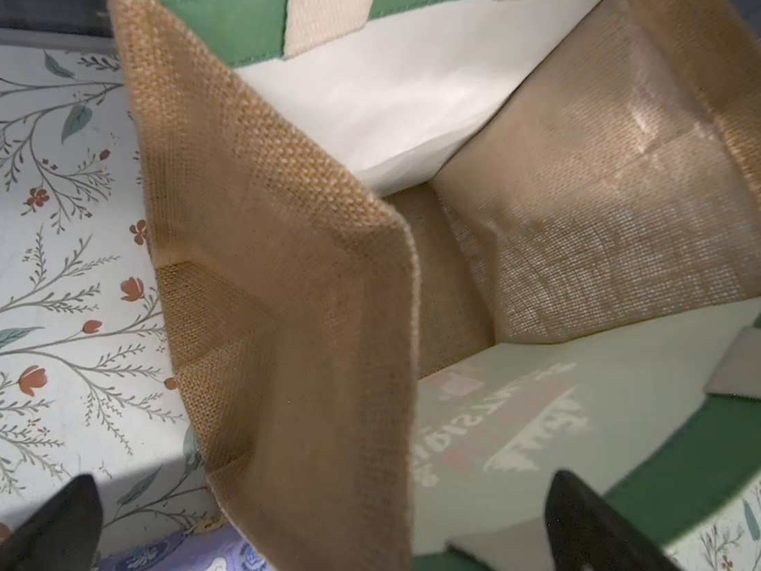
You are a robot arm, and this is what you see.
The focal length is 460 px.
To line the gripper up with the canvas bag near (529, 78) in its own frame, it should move 0.12 metres to the right and 0.04 metres up.
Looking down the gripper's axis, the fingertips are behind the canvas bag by 0.22 metres.
